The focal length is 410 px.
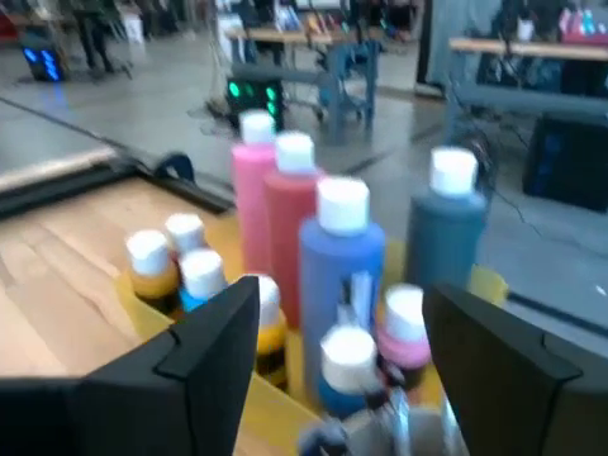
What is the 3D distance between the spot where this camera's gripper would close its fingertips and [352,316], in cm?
13.0

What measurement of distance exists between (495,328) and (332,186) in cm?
15.8

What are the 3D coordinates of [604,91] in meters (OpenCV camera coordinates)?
(1.725, -0.781, 2.320)

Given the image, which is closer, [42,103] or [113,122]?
[113,122]

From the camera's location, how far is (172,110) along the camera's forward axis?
4.353 m

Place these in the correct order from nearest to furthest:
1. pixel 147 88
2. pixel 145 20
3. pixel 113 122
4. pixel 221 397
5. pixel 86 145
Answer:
pixel 221 397, pixel 86 145, pixel 113 122, pixel 147 88, pixel 145 20

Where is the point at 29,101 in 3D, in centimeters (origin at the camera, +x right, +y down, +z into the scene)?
(-309.4, -142.3, 462.1)

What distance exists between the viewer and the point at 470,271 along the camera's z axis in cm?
28.5

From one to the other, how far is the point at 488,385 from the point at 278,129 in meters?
3.652

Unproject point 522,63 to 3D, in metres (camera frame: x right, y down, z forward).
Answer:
(1.454, -1.092, 2.700)

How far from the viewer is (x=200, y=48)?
19.050 ft

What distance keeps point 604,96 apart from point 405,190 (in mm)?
1233

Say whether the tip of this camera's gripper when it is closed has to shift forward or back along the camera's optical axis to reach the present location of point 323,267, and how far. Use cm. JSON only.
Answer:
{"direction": "forward", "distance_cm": 11.7}

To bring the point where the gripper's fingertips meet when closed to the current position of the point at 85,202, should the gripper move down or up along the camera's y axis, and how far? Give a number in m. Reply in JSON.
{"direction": "up", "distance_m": 0.055}

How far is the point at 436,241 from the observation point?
10.61 inches

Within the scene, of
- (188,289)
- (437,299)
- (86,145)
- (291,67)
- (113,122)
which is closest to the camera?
(437,299)

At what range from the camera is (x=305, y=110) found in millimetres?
4215

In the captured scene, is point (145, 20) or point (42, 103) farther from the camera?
point (145, 20)

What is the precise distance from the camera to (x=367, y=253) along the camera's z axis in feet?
0.726

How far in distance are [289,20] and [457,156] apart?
3585 millimetres

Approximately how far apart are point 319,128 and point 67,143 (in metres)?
2.138

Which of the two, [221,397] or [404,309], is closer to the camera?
[221,397]

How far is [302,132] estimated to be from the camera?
3.662m

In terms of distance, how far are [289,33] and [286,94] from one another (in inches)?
34.94

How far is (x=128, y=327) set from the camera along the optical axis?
367 mm

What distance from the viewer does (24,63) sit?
536.4 centimetres

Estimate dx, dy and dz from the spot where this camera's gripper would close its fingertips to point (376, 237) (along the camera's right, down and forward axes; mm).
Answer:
(29, -13, 118)
